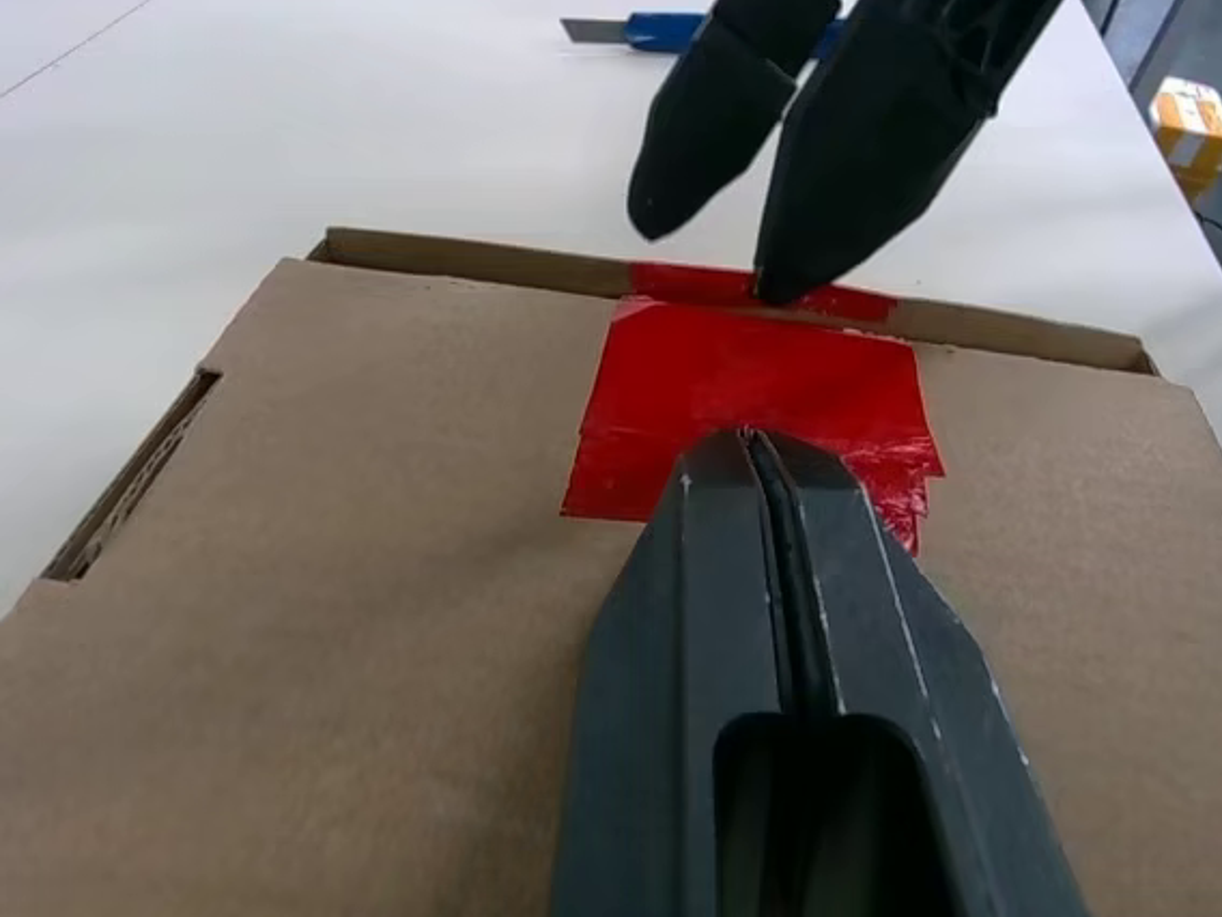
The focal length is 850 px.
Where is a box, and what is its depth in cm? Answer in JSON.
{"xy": [289, 666], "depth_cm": 8.6}
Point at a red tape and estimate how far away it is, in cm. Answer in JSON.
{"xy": [685, 371], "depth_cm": 12.0}
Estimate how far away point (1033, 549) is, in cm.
10.5
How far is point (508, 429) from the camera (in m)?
0.111
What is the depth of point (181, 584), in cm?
9.2
